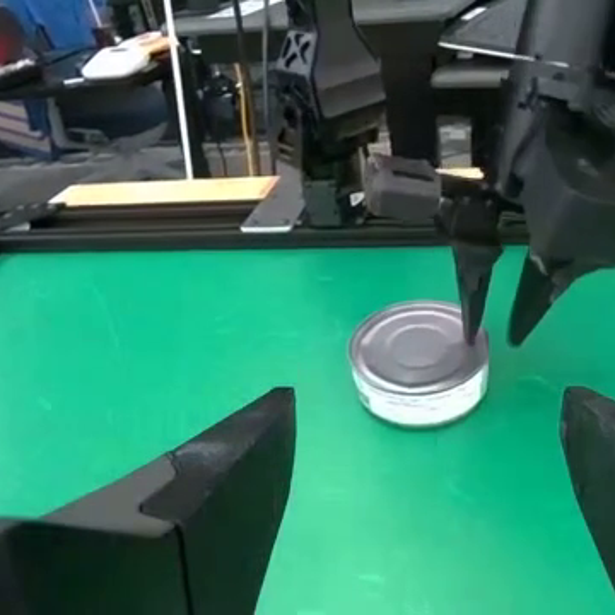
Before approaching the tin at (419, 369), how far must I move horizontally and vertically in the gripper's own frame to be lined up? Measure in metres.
Right by 0.010 meters, down by 0.086 meters.
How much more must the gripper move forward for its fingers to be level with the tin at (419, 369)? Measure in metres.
0.194 meters.
